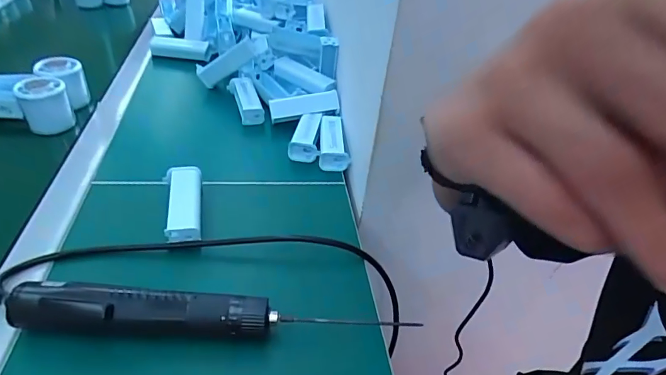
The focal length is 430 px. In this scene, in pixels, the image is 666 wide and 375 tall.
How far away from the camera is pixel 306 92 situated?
2.213 ft

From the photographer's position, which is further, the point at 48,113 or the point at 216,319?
the point at 48,113

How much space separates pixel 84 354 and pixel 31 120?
0.387 metres

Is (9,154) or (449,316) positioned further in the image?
(9,154)

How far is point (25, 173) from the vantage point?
0.627 metres

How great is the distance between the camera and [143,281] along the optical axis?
42.7 cm

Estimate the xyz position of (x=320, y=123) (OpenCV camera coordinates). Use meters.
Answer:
(-0.018, -0.094, 0.626)

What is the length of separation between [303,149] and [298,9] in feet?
1.194

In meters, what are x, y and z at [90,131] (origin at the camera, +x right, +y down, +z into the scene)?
(-0.388, -0.089, 0.694)

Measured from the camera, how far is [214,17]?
900 mm

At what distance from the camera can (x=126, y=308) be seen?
0.338m

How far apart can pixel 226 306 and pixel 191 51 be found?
62.4cm

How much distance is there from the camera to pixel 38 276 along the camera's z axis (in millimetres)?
401

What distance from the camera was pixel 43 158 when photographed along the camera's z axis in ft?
2.041

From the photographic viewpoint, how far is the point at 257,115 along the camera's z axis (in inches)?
25.36

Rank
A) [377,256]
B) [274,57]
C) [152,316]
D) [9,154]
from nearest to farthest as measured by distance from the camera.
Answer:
[152,316], [377,256], [9,154], [274,57]

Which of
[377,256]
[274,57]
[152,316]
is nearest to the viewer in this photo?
[152,316]

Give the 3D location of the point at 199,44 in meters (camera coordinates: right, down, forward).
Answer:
(-0.255, -0.273, 0.828)

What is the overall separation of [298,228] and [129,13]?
86.3 centimetres

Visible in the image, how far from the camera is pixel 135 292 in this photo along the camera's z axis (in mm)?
347

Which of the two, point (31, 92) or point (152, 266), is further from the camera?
point (31, 92)

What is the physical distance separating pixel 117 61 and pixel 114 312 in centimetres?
173.3

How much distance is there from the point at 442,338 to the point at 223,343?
31.3 cm
